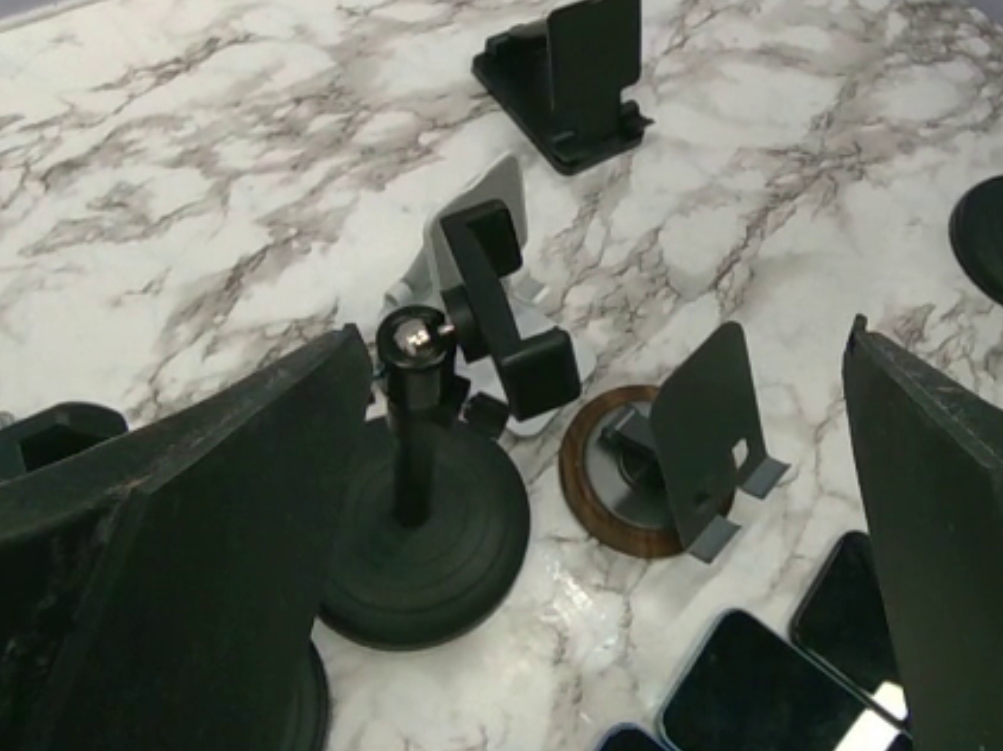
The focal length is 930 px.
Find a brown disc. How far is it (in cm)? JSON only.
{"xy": [619, 535], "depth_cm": 45.9}
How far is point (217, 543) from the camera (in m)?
0.097
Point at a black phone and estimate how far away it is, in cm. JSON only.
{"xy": [840, 630], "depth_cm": 44.9}
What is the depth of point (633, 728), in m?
0.405
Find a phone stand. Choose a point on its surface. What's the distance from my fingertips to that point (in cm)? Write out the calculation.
Where the fingertips would meet: pixel (603, 357), depth ~ 14.9 cm
Phone stand: pixel (692, 459), depth ~ 41.9 cm
Ahead = object depth - fingertip depth = 41.9 - 14.9 = 27.0 cm
Right of the fingertips ~ 2.9 cm
Down from the fingertips ~ 8.0 cm
Total distance = sqrt(ahead**2 + right**2 + down**2) = sqrt(27.0**2 + 2.9**2 + 8.0**2) = 28.3 cm
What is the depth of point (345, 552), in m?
0.418
